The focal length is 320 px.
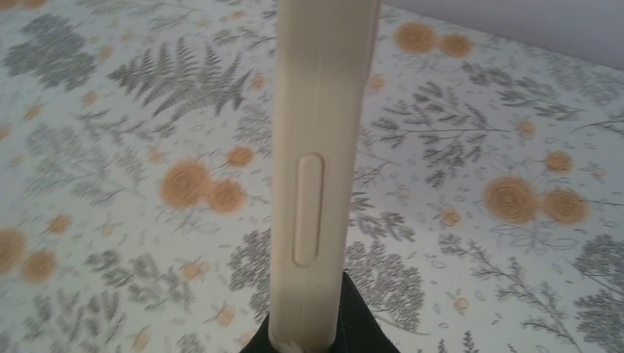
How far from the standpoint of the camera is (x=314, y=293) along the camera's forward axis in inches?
2.18

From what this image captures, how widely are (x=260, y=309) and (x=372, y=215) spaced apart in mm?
116

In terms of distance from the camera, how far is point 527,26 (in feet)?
0.961

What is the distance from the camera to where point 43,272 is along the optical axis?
269 mm

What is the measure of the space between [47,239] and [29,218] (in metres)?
0.030

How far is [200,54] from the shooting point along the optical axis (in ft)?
1.094

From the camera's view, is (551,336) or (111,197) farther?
(111,197)

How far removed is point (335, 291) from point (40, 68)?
44.5 cm

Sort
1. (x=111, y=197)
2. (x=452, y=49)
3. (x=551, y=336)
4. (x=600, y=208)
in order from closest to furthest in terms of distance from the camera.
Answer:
(x=551, y=336)
(x=600, y=208)
(x=111, y=197)
(x=452, y=49)

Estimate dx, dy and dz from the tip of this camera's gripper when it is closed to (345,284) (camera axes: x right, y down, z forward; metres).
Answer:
(0.006, -0.007, -0.014)

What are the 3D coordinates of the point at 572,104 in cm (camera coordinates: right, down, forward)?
(23.0, -6.7, 27.8)

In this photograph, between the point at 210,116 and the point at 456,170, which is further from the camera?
the point at 210,116

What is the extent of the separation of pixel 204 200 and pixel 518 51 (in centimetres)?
32.6

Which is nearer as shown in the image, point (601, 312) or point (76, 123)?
point (601, 312)

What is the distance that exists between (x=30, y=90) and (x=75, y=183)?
0.134 metres

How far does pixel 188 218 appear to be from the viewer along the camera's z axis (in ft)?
0.900

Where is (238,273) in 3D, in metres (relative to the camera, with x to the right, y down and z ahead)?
(-0.060, 0.077, 0.255)

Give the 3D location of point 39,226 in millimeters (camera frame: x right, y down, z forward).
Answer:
(-249, 43, 284)

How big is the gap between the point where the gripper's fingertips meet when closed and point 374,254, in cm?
16.5

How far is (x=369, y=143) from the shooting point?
0.283 m

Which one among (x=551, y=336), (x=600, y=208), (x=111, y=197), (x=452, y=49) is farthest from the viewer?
(x=452, y=49)

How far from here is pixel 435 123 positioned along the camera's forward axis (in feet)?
0.930

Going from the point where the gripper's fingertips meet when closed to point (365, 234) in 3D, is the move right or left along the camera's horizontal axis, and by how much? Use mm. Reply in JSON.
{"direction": "right", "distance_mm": 40}

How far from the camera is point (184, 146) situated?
0.298 m

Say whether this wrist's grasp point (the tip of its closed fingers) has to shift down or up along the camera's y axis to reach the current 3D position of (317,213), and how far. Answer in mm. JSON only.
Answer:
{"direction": "up", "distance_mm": 28}

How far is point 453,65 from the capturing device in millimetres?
302

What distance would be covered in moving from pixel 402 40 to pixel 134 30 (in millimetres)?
296
